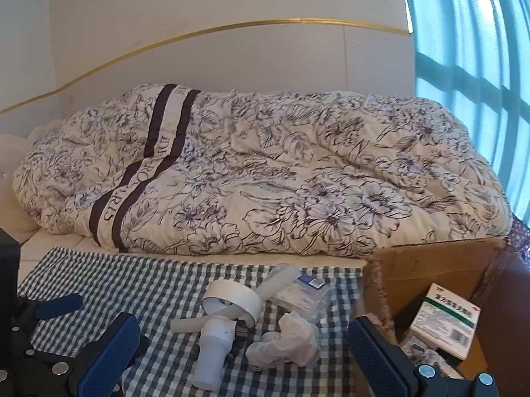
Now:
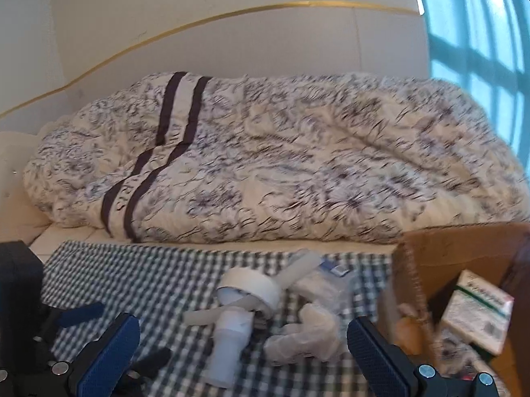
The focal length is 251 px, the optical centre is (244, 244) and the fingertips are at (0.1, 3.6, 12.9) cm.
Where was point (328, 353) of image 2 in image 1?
[305, 358]
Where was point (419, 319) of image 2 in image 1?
[383, 326]
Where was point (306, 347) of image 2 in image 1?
[285, 354]
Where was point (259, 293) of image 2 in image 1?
[242, 303]
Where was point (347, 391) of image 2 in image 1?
[324, 393]
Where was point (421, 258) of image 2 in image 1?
[390, 273]
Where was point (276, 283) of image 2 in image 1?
[257, 294]
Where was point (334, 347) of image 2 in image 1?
[311, 353]
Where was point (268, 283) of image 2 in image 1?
[250, 294]
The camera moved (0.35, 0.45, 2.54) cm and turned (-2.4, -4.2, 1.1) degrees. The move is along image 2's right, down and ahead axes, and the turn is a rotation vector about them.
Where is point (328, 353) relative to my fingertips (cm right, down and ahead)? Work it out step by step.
In image 1: (305, 358)
Lens distortion: too large to triangulate
Depth ≈ 24.8 cm
Right of the camera ≈ 9.2 cm
Down from the camera ≈ 12.1 cm
From the fingertips = (right, down, depth) - fingertips = (9.2, 12.1, 24.8) - (0.1, 3.6, 12.9) = (9.1, 8.5, 11.9) cm
Between the fingers? no
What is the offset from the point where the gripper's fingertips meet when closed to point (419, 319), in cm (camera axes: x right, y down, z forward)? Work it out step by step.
In image 1: (383, 326)
Lens distortion: too large to triangulate
Depth ≈ 12.3 cm
Right of the camera ≈ 10.9 cm
Down from the camera ≈ 4.7 cm
From the fingertips = (right, down, depth) - fingertips = (10.9, 4.7, 12.3) - (0.1, 3.6, 12.9) = (10.8, 1.1, -0.6) cm
Between the fingers? no
